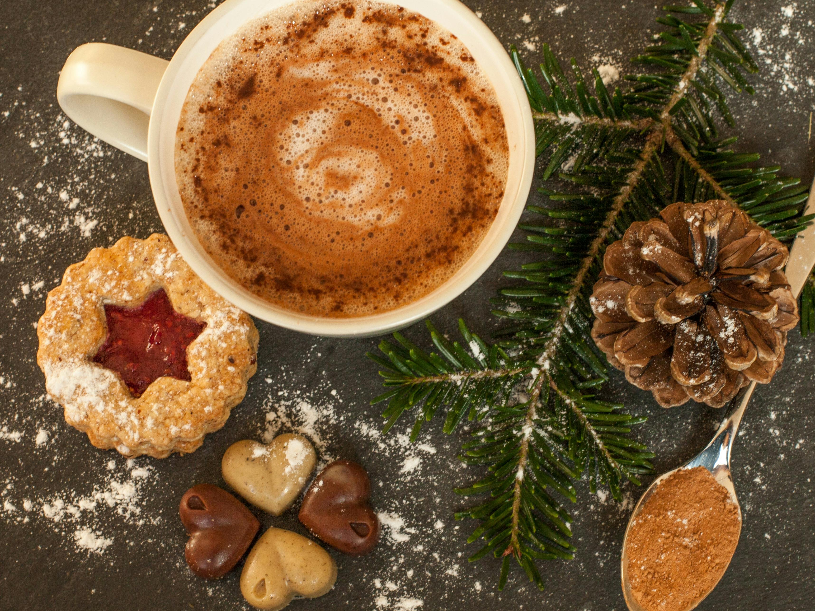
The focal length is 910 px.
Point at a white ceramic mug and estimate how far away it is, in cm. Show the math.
Position in the image: (162, 89)
Edge pixels: (57, 89), (533, 155)
Size in pixels = sqrt((533 - 57)^2 + (155 - 89)^2) = 481 px
Actual size ≈ 11.5 cm
Distance from the camera = focal length * actual size / size in pixels = 910 * 11.5 / 481 = 21.8 cm
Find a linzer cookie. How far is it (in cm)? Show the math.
Position in the image: (144, 349)
Edge pixels: (65, 271), (218, 426)
Size in pixels = sqrt((218 - 65)^2 + (426 - 271)^2) = 218 px
Actual size ≈ 6.6 cm
Distance from the camera = focal length * actual size / size in pixels = 910 * 6.6 / 218 = 27.6 cm
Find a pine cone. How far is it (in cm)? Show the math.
Position in the image: (695, 303)
Edge pixels: (628, 380), (760, 227)
Size in pixels = sqrt((760 - 628)^2 + (380 - 227)^2) = 202 px
Actual size ≈ 4.8 cm
Distance from the camera = focal length * actual size / size in pixels = 910 * 4.8 / 202 = 21.6 cm
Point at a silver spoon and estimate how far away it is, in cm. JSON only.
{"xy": [797, 272], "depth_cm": 25.5}
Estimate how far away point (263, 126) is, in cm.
22.6
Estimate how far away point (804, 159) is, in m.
0.279
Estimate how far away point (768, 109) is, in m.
0.279
